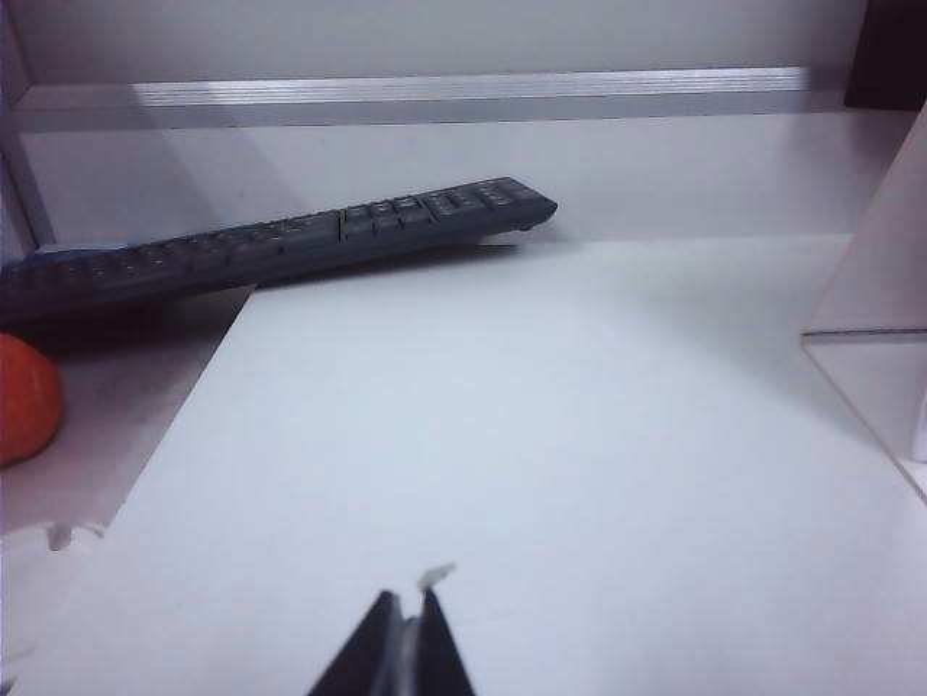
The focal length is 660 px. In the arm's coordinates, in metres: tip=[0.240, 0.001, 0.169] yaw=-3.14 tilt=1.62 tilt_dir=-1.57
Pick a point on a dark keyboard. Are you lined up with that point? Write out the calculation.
Dark keyboard: at (274, 238)
Going straight down, the gripper lands: below the image
Offset right in the image ≈ -0.131 m
Offset up in the image ≈ 0.369 m
Image right, in the arm's axes = (cos(yaw), sin(yaw)) = (cos(-3.14), sin(-3.14)) = (-1.000, -0.002)
Image up, in the arm's axes = (-sin(yaw), cos(yaw)) = (0.002, -1.000)
Move = offset right × image right + offset up × image up = -0.131 × (-1.000, -0.002) + 0.369 × (0.002, -1.000) = (0.132, -0.369) m
New position = tip + move = (0.240, 0.001) + (0.132, -0.369) = (0.372, -0.368) m
Distance to move = √(0.132² + (-0.369)²) = 0.392 m
Lined up (within 0.02 m)? 0.392 ≥ 0.02, so no
